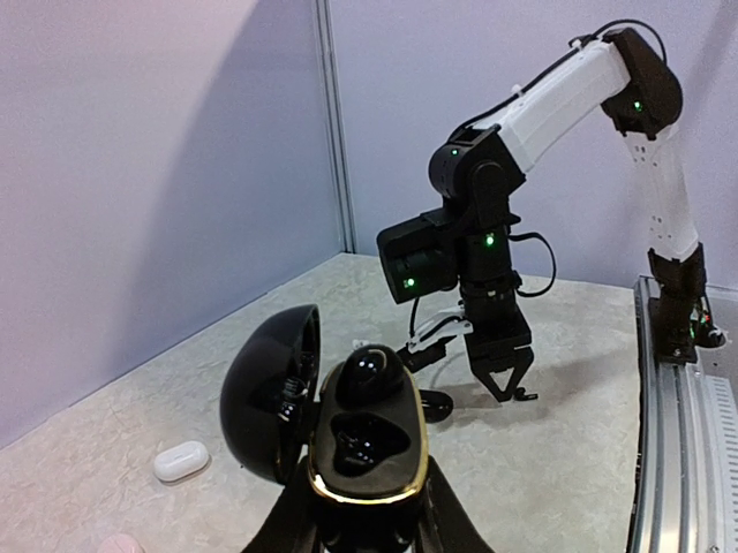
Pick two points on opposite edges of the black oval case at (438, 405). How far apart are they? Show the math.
True size ~ 3.6 cm
Edges: (434, 390), (442, 421)
Size in the image = sqrt((442 - 434)**2 + (421 - 390)**2) = 32 px
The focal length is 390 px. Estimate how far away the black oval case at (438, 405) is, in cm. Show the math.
Depth = focal length * true size / size in the image = 390 * 3.6 / 32 = 43.9 cm
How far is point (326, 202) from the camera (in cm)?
98.2
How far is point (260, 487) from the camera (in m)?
0.35
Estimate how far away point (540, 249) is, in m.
0.79
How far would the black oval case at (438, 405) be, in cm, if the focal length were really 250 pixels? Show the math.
Depth = focal length * true size / size in the image = 250 * 3.6 / 32 = 28.1 cm
